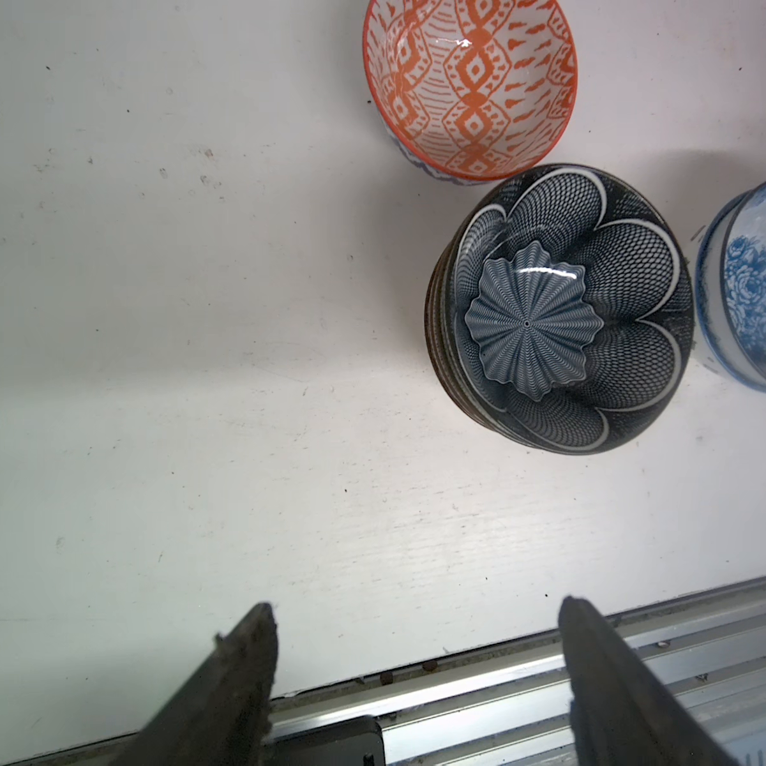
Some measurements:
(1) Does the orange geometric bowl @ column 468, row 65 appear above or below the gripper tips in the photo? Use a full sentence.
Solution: In the photo, the orange geometric bowl @ column 468, row 65 is above the gripper tips.
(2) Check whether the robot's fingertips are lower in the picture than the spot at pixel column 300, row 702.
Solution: No.
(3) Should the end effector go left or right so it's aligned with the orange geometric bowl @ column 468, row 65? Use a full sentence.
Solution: Aligning the TCP with the orange geometric bowl @ column 468, row 65 requires a shift to the right.
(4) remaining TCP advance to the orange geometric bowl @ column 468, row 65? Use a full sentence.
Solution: The fingertips would come level with the orange geometric bowl @ column 468, row 65 after a forward move of 25.8 centimeters.
